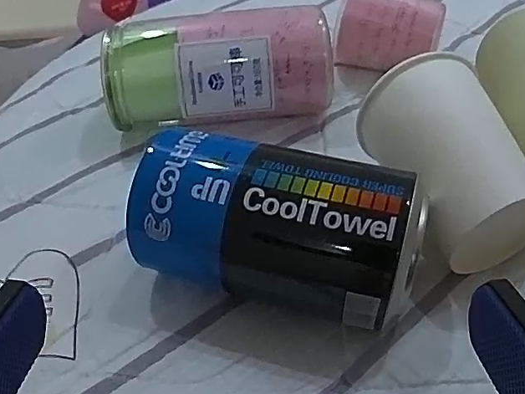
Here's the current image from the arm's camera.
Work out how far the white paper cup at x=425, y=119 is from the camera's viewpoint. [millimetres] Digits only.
220
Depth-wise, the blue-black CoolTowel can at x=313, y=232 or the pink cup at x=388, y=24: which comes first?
blue-black CoolTowel can
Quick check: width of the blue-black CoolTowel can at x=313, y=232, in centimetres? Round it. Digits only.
6
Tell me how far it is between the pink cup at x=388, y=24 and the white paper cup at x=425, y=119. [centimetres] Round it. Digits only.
12
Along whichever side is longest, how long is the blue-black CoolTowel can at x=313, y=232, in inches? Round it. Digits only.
4
